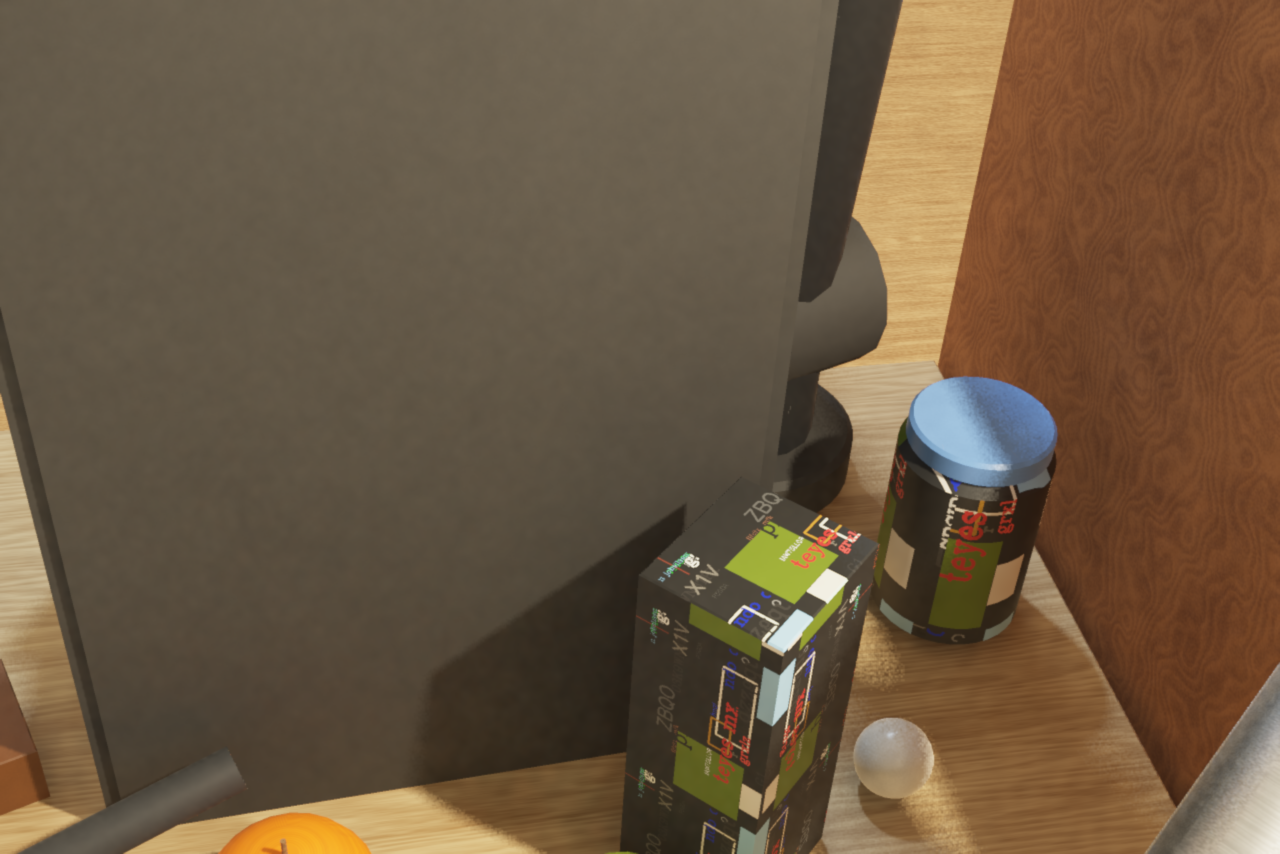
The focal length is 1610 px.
1. depth from camera for point (107, 352)
Answer in millimetres.
about 604 mm
2. The box @ (743, 678) nearer to the lens than the ball @ (893, 758)?
yes
3. Could you estimate how far the jar @ (963, 509) is from the camera (millimetres)?
about 831 mm
4. Distance of point (553, 252) from the lens (millimetres)?
about 625 mm
5. How far into the scene is point (578, 144), counting from the camera (millimetres)?
about 597 mm
